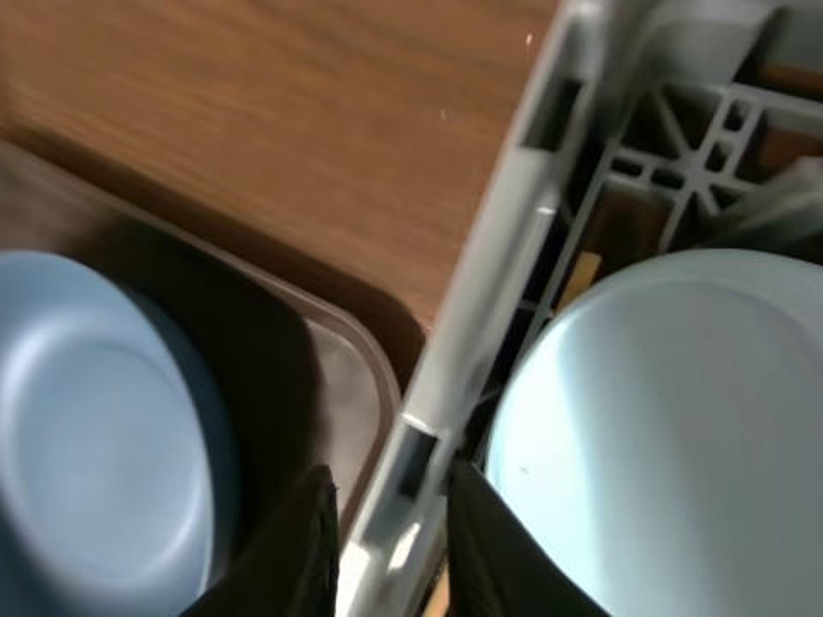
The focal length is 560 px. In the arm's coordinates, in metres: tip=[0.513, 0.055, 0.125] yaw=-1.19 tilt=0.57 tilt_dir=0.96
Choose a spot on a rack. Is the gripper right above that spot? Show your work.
Rack: pixel (522, 204)
Spot straight below the gripper: (429, 464)
Offset right in the picture ≈ 0.022 m
Offset up in the picture ≈ 0.058 m
Picture right, in the arm's axes = (cos(yaw), sin(yaw)) = (cos(-1.19), sin(-1.19)) = (0.372, -0.928)
Picture up, in the arm's axes = (-sin(yaw), cos(yaw)) = (0.928, 0.372)
Move = offset right · picture right + offset up · picture up = 0.022 · (0.372, -0.928) + 0.058 · (0.928, 0.372) = (0.062, 0.001) m
New position = tip + move = (0.513, 0.055) + (0.062, 0.001) = (0.575, 0.056) m
Length of the move = √(0.062² + 0.001²) = 0.062 m
Lined up (within 0.02 m)? 0.062 ≥ 0.02, so no
